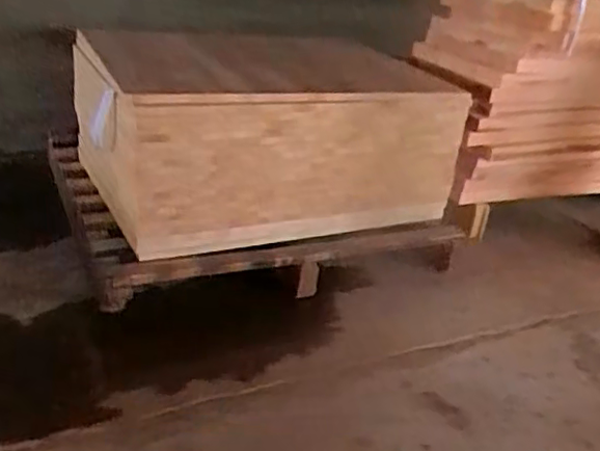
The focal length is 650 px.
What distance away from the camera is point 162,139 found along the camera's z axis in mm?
1214

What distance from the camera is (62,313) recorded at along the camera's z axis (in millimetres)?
1376

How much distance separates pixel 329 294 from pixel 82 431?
651 mm

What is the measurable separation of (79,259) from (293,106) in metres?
0.557

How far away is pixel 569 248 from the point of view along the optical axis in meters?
1.742

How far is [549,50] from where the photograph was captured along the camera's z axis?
1.558 m

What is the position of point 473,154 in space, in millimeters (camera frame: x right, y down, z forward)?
(444, -182, 1653)

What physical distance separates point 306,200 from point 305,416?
0.491 meters

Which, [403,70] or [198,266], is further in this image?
[403,70]

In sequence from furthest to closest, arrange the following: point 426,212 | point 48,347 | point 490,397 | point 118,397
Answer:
point 426,212 > point 48,347 > point 490,397 > point 118,397

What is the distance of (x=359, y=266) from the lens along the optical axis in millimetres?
1540

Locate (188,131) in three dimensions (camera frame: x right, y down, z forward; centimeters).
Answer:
(-21.4, -18.0, 124.2)

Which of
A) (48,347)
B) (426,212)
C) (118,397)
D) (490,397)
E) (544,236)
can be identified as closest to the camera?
(118,397)

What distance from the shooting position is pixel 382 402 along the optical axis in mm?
1191

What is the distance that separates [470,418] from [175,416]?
52.9 cm

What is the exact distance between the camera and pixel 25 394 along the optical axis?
4.356ft

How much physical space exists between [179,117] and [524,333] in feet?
2.780

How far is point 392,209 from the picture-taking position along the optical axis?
1533 millimetres

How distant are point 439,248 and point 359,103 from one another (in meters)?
0.429

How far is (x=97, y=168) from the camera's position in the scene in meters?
1.551

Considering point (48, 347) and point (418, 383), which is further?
point (48, 347)

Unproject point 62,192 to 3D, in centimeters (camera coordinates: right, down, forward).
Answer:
(-59.7, -8.2, 163.2)

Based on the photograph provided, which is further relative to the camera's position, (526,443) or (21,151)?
(21,151)
